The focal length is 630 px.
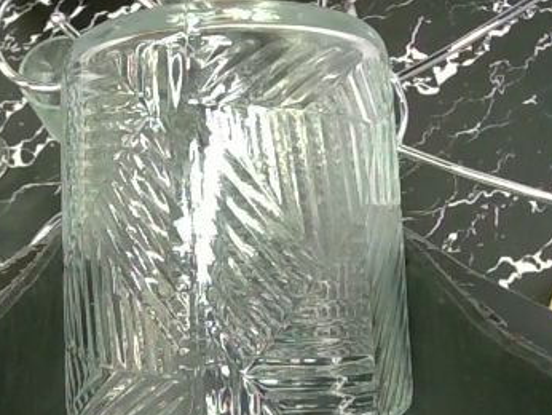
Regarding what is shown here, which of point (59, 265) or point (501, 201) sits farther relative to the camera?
point (501, 201)

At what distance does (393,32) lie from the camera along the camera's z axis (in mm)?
627

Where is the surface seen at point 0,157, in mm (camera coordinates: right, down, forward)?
(-251, -46, 557)

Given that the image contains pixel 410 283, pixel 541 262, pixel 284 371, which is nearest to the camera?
pixel 284 371

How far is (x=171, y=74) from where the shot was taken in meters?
0.103

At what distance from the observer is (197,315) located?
0.300 ft

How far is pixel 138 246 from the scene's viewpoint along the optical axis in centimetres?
10.5

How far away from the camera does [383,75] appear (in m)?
0.119

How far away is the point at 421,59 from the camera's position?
616mm

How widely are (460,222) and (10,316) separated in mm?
507

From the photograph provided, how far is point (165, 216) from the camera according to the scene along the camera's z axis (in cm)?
10.3

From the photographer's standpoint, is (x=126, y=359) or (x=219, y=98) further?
(x=219, y=98)

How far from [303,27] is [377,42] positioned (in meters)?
0.018

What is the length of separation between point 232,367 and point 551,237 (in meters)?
0.519

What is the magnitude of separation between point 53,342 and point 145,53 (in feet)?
0.174

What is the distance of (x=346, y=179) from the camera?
10.9 centimetres

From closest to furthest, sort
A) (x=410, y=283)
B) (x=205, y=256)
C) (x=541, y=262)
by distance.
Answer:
(x=205, y=256) → (x=410, y=283) → (x=541, y=262)

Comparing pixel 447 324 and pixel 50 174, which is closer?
pixel 447 324

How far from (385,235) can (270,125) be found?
3.0 cm

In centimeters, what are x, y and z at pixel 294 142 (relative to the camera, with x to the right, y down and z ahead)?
(0.3, -1.1, 10.5)

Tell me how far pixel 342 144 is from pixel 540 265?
0.492 m

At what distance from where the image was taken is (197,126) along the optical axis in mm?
102

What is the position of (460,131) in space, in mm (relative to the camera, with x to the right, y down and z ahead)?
(172, -72, 590)
